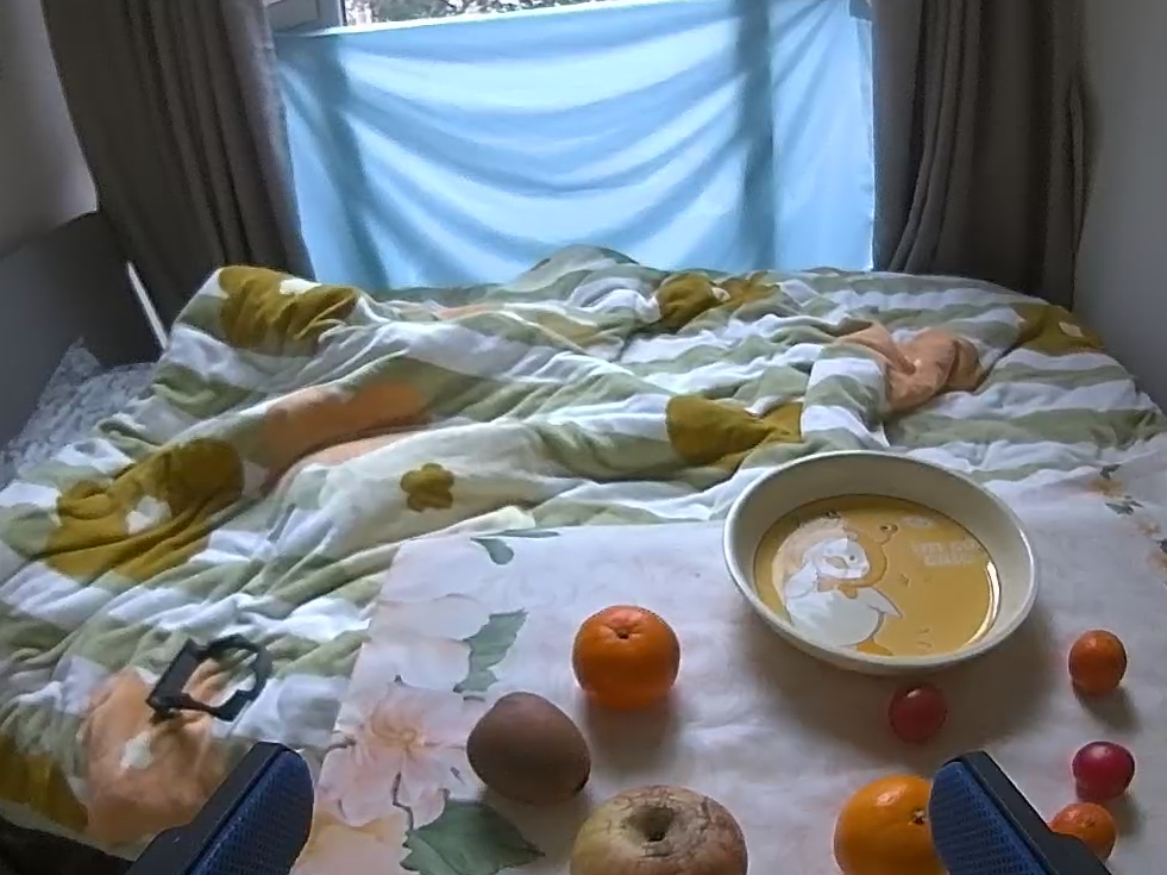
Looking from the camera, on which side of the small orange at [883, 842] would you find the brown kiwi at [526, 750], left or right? left
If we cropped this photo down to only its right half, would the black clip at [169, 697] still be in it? no
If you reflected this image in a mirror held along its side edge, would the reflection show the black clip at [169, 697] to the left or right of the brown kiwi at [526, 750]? right
